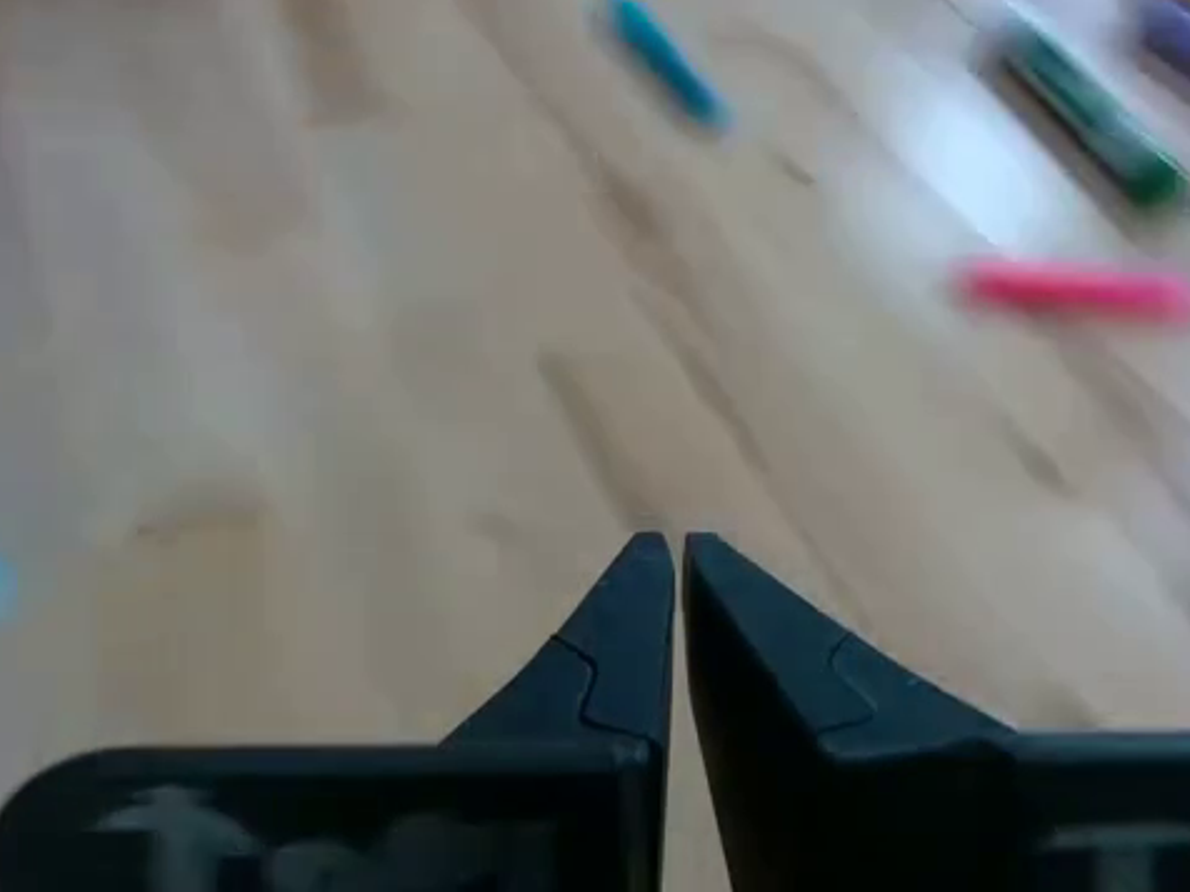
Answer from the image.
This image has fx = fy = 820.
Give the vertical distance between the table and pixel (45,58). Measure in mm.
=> It's 0 mm up.
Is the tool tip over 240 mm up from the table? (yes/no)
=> No
